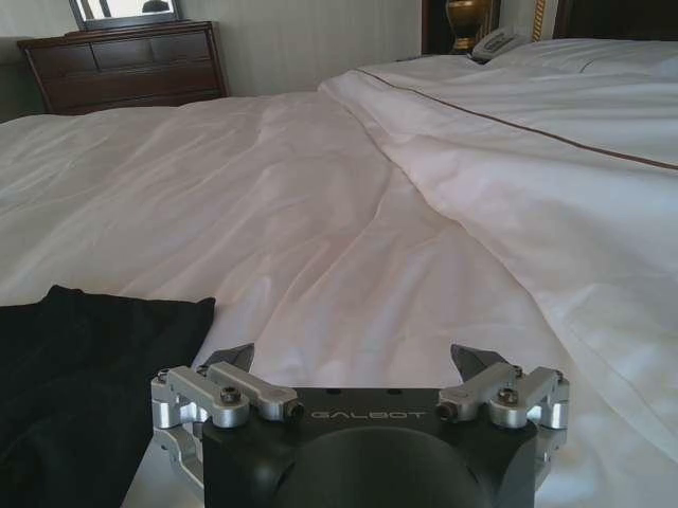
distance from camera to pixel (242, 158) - 76.1 cm
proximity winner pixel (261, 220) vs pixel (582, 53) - pixel (261, 220)
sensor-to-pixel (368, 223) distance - 50.4 cm
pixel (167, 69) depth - 267.2 cm
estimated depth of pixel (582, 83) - 61.0 cm
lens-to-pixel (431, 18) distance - 310.1 cm
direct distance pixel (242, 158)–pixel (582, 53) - 113.2 cm
